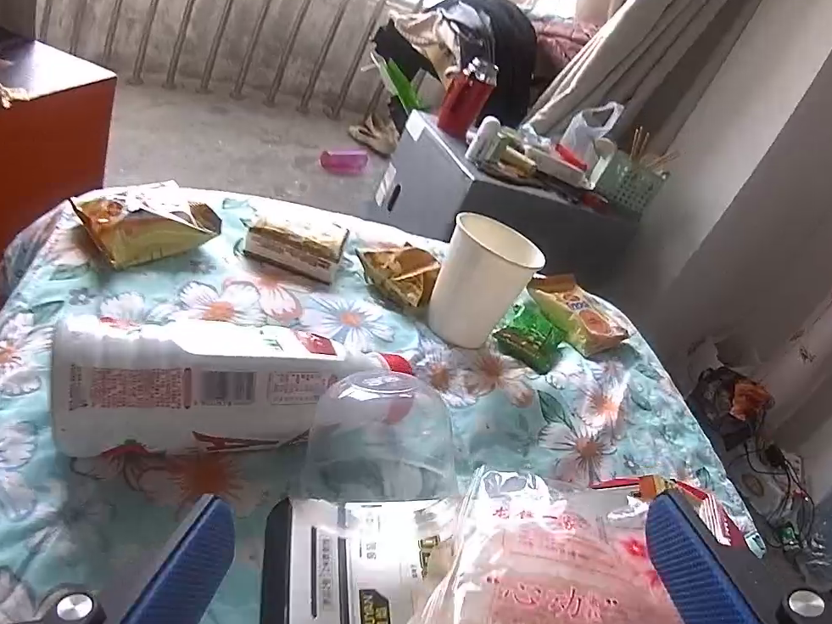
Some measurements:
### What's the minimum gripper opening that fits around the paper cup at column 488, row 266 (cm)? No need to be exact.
6

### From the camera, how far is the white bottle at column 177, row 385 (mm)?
210

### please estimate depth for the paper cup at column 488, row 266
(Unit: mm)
364

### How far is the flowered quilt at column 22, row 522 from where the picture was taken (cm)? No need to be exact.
17

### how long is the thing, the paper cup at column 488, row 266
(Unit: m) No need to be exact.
0.10

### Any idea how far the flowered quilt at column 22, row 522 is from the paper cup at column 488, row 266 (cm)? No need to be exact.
33

